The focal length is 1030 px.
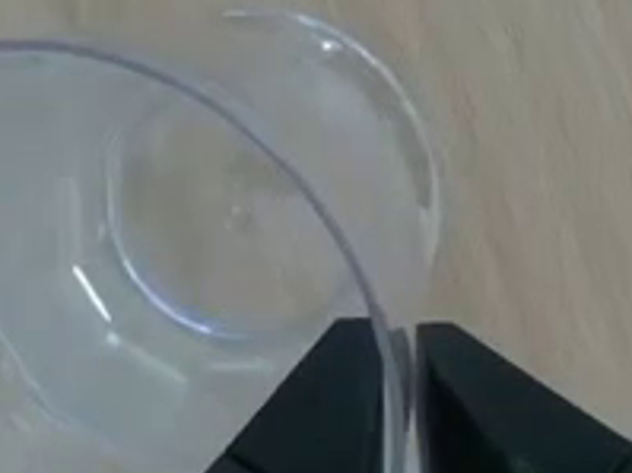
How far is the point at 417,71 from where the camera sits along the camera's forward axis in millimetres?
209

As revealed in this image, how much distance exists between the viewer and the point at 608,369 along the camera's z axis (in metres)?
0.208

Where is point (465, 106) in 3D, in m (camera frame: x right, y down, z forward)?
(0.030, -0.027, 0.209)

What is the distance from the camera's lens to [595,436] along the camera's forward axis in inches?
3.10

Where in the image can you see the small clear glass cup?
(74, 284)

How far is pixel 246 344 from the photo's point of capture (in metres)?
0.179

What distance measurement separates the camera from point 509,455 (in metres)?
0.076

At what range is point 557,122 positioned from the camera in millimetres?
209

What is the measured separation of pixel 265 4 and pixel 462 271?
6.7cm

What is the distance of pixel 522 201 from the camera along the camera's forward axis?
20.9cm

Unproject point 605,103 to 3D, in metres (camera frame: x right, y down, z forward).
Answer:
(0.059, -0.027, 0.209)

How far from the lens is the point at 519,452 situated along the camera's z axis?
76mm

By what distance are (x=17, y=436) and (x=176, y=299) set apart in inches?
1.85
